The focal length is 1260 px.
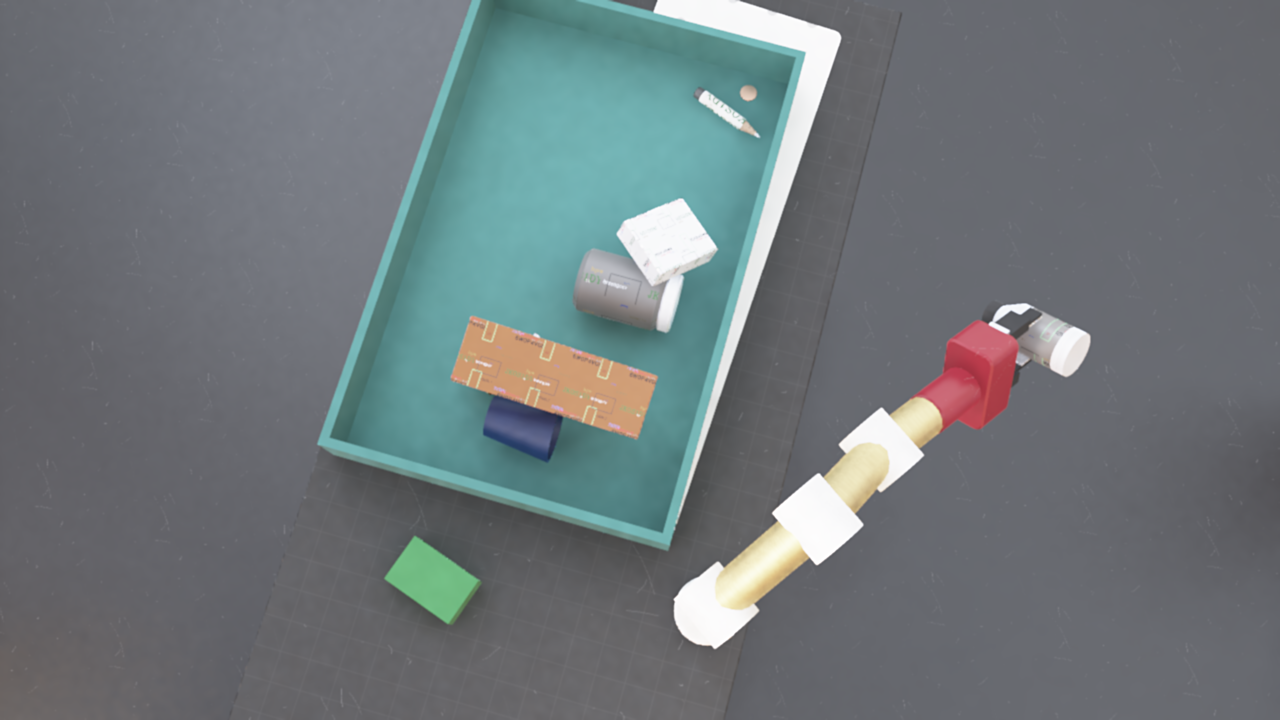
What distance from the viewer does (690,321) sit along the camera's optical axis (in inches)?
58.20

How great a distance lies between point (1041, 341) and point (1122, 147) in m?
1.038

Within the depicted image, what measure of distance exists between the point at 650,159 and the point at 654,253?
18.2 centimetres

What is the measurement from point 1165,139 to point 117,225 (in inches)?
72.61

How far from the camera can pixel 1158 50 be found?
88.82 inches

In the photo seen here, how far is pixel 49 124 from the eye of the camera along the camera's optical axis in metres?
2.231

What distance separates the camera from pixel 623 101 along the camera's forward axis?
1.543 m

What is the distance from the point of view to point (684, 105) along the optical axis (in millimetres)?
1541

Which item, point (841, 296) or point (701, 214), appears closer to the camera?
point (701, 214)

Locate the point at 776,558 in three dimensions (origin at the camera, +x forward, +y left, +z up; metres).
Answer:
(1.153, -0.125, -0.182)

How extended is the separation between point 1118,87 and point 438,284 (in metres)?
1.383

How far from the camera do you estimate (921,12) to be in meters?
2.275

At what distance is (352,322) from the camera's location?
2145 millimetres

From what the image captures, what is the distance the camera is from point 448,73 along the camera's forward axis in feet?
4.835

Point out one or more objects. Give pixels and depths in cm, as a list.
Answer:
- block (433, 580): 138.3 cm
- cup (523, 427): 138.7 cm

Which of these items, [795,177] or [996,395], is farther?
[795,177]

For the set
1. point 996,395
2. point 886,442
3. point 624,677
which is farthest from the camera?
point 624,677

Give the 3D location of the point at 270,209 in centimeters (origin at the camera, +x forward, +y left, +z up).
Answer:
(219.3, 64.5, 26.3)
